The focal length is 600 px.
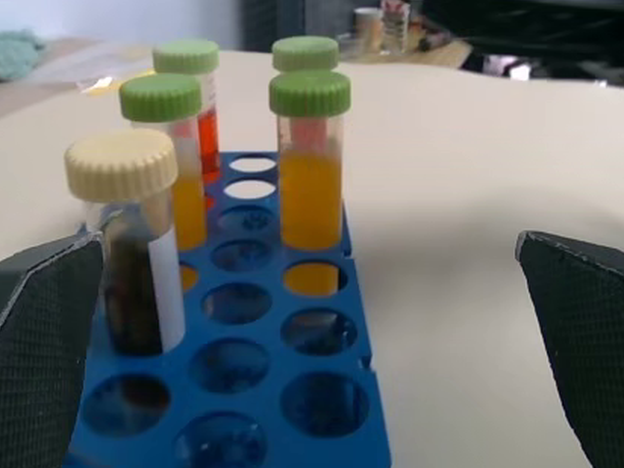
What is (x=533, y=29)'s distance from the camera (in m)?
0.224

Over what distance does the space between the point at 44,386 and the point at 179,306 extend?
140 millimetres

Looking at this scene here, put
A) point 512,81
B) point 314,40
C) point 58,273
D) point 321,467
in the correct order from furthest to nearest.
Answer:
point 512,81
point 314,40
point 321,467
point 58,273

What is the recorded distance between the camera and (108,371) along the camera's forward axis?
20.1cm

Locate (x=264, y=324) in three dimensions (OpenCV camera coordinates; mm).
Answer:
(-18, 34, 226)

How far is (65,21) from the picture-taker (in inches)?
33.32

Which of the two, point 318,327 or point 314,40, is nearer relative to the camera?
point 318,327

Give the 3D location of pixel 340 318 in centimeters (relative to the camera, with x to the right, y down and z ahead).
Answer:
(1.0, 3.2, 23.4)

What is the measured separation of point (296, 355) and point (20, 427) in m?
0.149

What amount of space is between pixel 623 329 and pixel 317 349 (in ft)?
0.507

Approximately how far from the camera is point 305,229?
0.272 m

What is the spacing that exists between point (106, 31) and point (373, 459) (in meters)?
0.920

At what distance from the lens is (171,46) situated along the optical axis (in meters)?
0.309

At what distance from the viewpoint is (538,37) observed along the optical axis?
226mm

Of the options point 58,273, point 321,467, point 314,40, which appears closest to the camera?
point 58,273

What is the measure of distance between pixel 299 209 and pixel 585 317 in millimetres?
188

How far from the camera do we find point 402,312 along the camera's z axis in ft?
1.007

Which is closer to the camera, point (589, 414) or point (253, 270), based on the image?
point (589, 414)

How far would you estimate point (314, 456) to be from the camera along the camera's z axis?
0.169 meters

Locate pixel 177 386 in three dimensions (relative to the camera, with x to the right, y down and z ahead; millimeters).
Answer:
(-44, 50, 195)

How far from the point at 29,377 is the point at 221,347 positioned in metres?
0.151

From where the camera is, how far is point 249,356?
215 mm

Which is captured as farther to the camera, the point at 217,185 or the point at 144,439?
the point at 217,185
